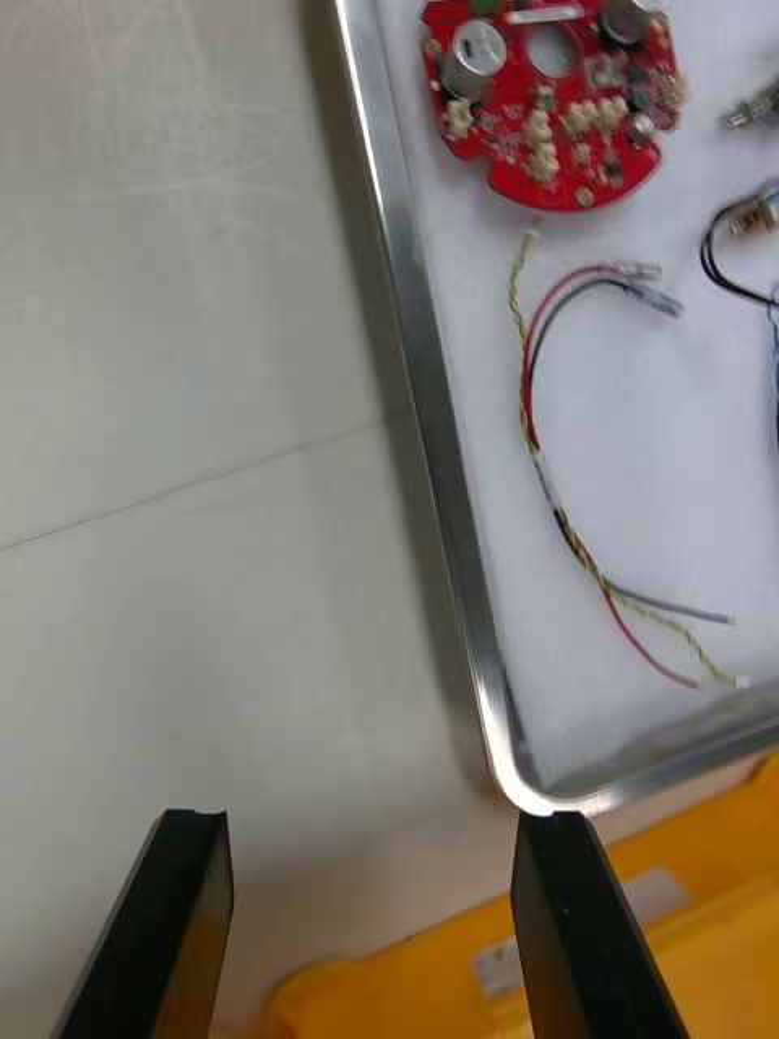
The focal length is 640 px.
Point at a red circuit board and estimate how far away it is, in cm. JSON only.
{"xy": [599, 164], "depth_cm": 22.6}
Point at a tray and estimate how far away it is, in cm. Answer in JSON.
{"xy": [677, 741], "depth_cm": 28.4}
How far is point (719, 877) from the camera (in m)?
0.262
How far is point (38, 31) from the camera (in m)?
0.189
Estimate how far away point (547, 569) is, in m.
0.264
